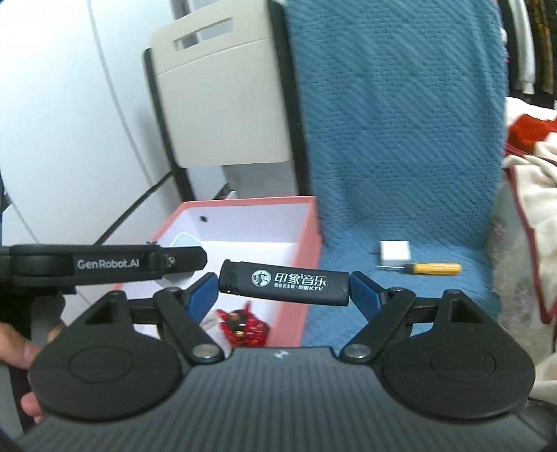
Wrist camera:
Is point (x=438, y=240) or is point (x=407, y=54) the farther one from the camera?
Checking point (x=438, y=240) against point (x=407, y=54), the farther from the camera turns out to be point (x=438, y=240).
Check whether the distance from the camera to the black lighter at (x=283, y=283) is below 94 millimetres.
no
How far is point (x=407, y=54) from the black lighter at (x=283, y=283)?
The Euclidean distance from point (x=407, y=54) to the black lighter at (x=283, y=283) measures 373 millimetres.
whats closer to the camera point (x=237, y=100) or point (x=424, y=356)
Depth-wise, of point (x=237, y=100) and point (x=424, y=356), the nearer is point (x=424, y=356).
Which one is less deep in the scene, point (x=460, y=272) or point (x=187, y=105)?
In this photo, of point (x=460, y=272) and point (x=187, y=105), the one closer to the camera is point (x=460, y=272).
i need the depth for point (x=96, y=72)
The distance between the lens and point (x=96, y=72) is 424 millimetres.
